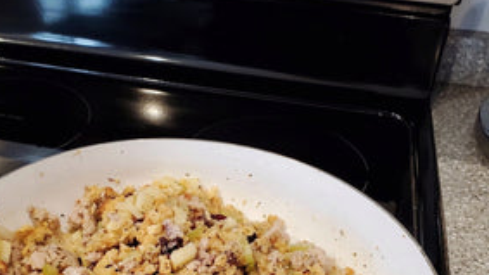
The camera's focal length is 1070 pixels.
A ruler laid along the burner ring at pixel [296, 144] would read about 13.9 centimeters.
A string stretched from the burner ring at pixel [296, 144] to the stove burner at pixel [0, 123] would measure 24.1 centimeters.
